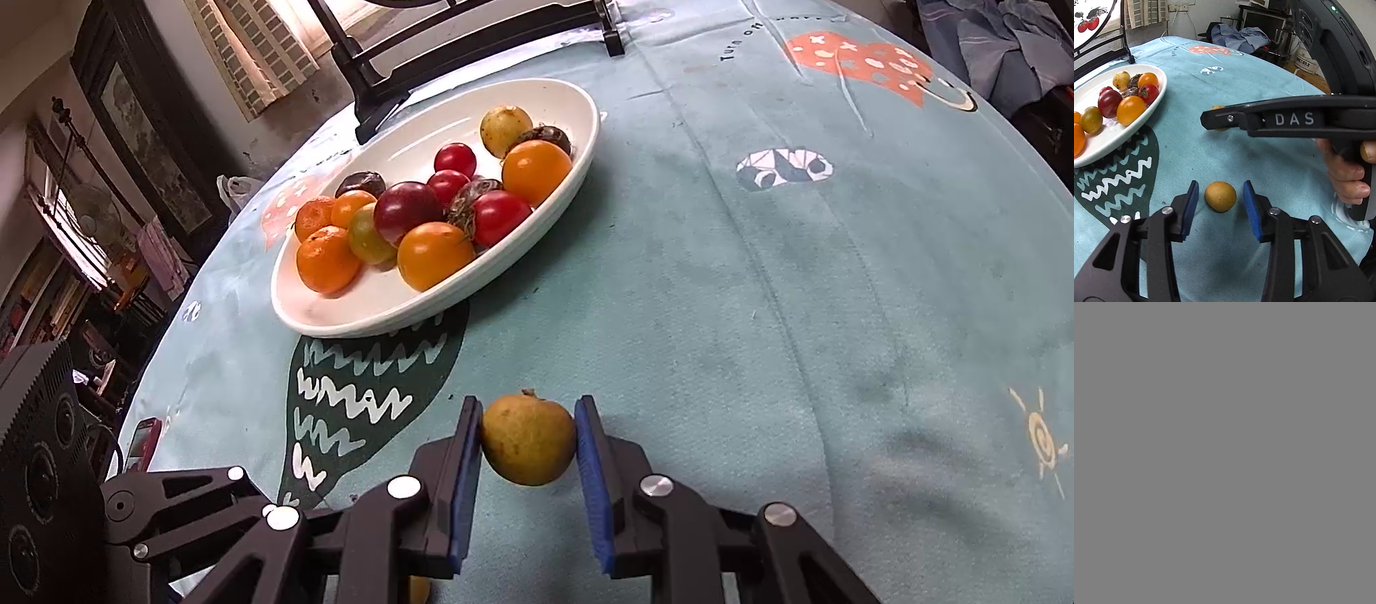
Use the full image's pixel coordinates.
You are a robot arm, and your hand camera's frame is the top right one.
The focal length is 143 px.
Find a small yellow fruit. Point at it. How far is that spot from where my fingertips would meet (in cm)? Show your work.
Where the fingertips would meet: pixel (1220, 184), depth ≈ 13.1 cm
Small yellow fruit: pixel (1220, 196), depth ≈ 10.9 cm
Forward = object depth - fingertip depth = 10.9 - 13.1 = -2.2 cm
Right of the fingertips ≈ 0.0 cm
Down from the fingertips ≈ 0.4 cm
Straight-line distance = √(forward² + right² + down²) = √((-2.2)² + 0.0² + 0.4²) = 2.2 cm
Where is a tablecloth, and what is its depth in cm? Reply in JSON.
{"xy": [1267, 76], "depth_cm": 29.1}
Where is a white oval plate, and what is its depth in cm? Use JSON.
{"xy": [1103, 149], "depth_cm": 10.7}
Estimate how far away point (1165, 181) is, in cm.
13.1
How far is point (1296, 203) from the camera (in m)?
0.125
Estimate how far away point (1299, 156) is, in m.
0.161
